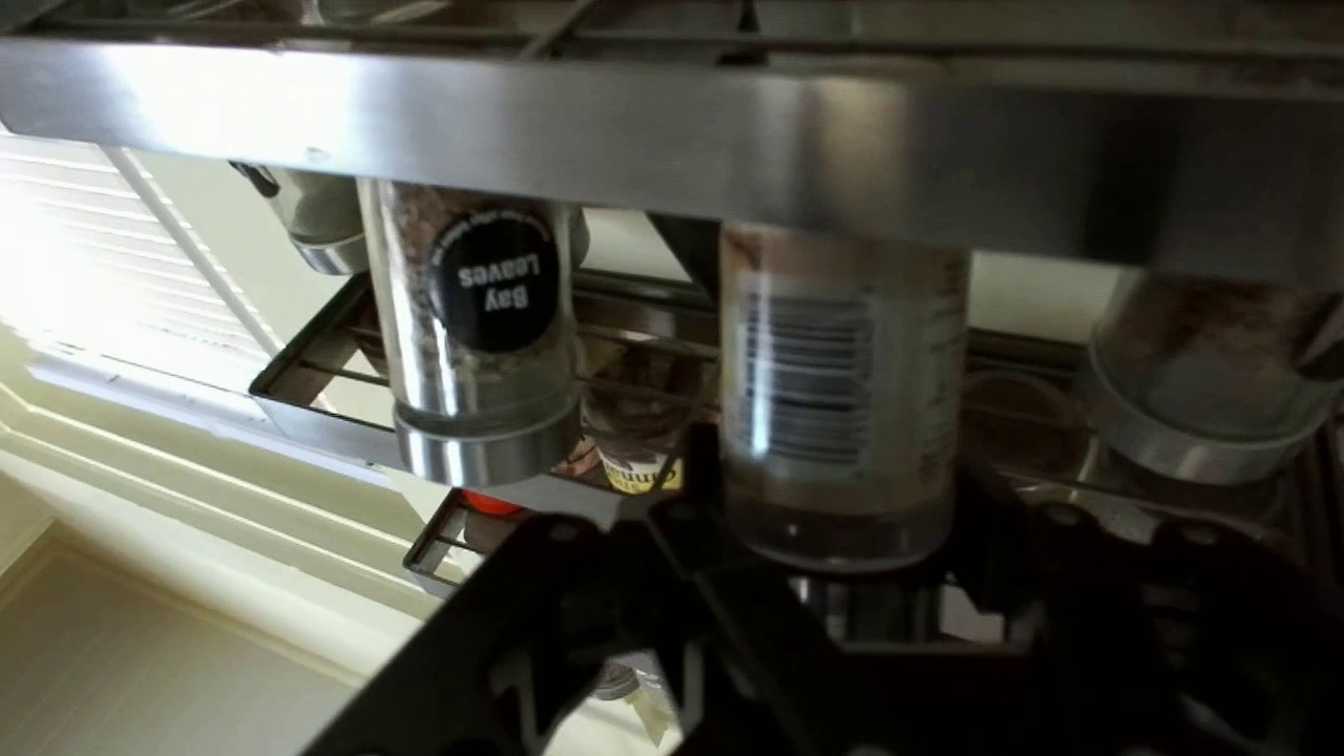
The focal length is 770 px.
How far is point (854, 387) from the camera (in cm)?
11.9
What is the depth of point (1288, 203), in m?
0.086
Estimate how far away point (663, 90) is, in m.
0.108
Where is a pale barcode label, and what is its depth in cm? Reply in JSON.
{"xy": [845, 379], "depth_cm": 11.8}
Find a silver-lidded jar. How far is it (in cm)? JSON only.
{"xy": [1208, 369], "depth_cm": 14.2}
